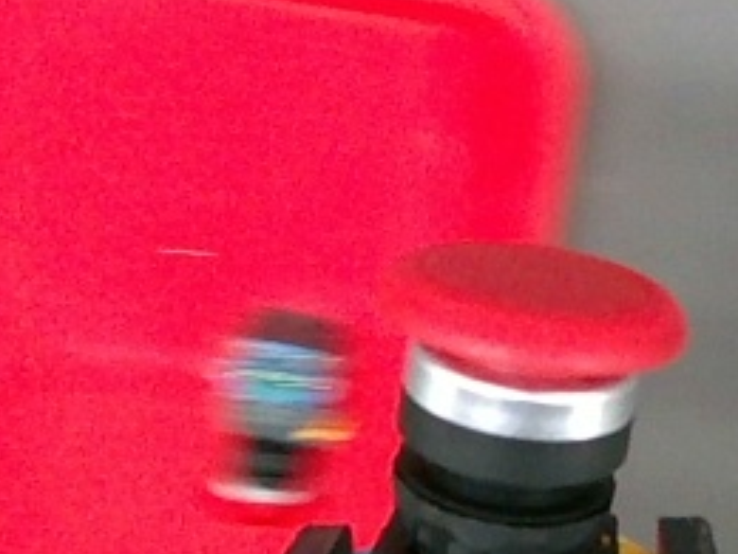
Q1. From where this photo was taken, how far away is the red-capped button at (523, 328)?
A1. Approx. 14 centimeters

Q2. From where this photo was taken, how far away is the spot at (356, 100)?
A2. Approx. 39 centimeters

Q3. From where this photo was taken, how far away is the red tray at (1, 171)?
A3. Approx. 43 centimeters

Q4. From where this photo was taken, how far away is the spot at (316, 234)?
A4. Approx. 41 centimeters

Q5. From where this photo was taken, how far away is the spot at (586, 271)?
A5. Approx. 17 centimeters

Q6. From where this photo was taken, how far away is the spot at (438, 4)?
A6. Approx. 37 centimeters

